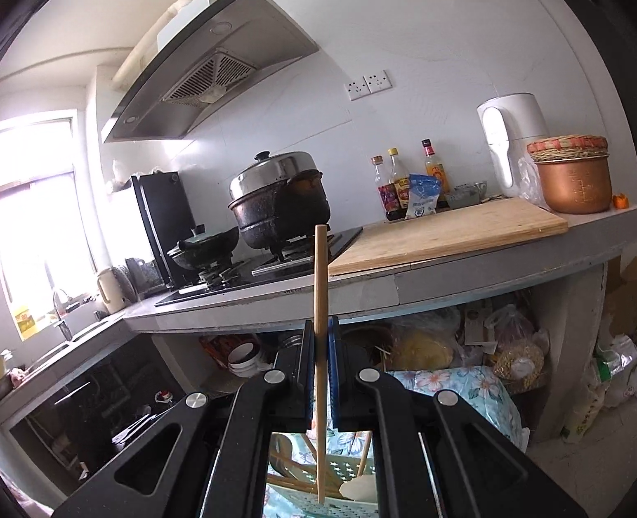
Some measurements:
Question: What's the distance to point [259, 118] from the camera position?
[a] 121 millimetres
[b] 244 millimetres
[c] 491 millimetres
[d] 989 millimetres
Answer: d

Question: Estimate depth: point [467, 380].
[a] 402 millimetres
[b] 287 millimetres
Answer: a

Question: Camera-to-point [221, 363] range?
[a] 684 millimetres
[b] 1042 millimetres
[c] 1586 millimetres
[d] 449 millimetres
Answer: b

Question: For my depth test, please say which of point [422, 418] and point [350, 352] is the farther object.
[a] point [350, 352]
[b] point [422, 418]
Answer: a

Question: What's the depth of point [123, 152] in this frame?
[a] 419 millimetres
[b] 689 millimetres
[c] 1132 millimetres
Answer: c

